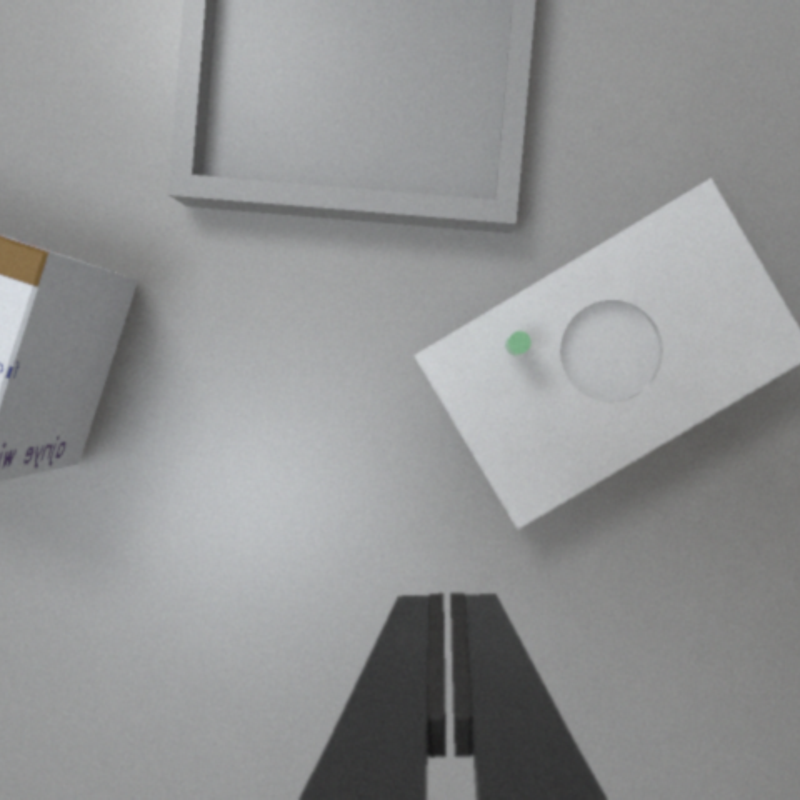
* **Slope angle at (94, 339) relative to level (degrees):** 90 deg
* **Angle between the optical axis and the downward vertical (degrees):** 4 deg
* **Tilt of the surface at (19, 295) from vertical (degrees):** 89 deg
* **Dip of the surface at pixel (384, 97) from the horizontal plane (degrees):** 0 deg
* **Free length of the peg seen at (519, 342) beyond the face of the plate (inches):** 0.6 in
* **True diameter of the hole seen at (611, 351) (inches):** 1.0 in
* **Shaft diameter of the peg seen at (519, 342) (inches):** 0.2 in
